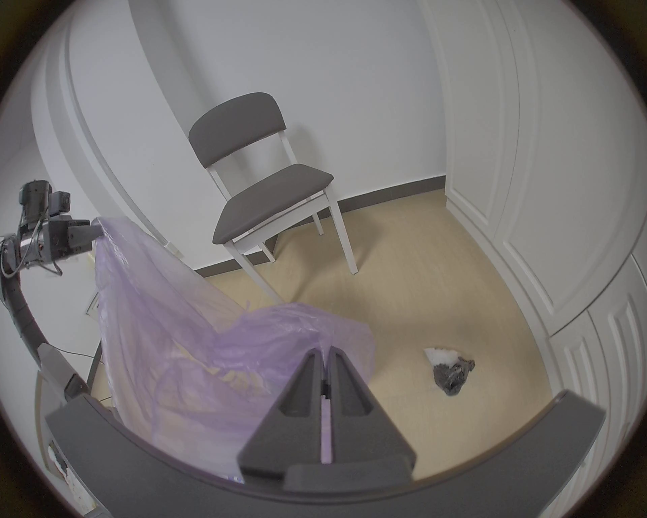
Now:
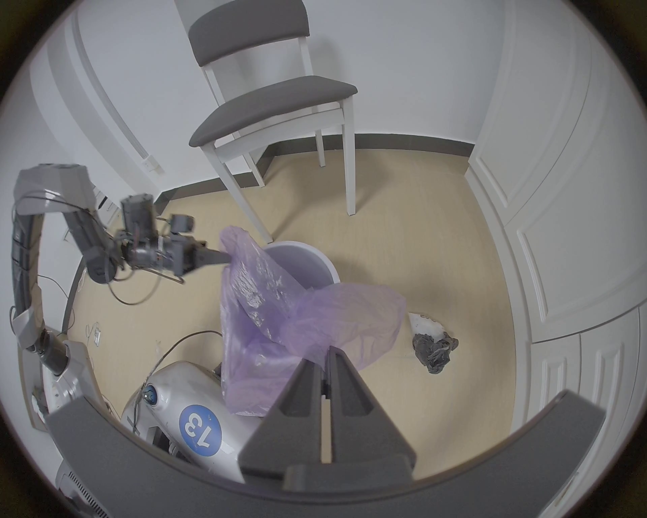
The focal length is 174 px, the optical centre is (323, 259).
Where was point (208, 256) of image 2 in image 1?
moved
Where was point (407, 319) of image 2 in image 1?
[424, 355]
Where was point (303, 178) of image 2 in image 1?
[307, 248]
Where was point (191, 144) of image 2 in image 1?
[214, 242]
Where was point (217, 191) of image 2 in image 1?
[234, 270]
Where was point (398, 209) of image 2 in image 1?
[394, 258]
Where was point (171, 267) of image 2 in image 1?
moved
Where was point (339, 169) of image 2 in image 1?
[337, 234]
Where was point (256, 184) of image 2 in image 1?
[267, 260]
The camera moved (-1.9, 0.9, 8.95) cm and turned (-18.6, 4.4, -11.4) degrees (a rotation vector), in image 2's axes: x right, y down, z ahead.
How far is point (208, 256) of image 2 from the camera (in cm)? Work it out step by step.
Match in image 1: it moved, so can't triangulate
Estimated depth ~ 24.7 cm
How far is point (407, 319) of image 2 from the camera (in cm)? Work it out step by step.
Match in image 1: (424, 355)
Lens distortion: too large to triangulate
Estimated depth ~ 46.1 cm
